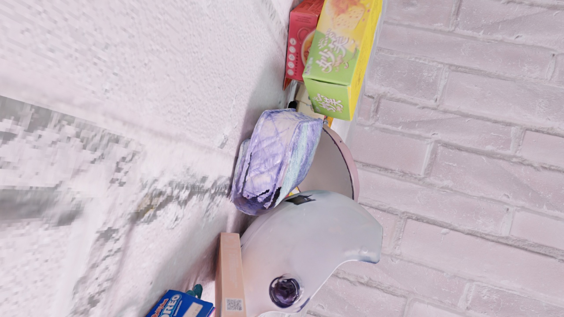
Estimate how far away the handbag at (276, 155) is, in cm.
58.4
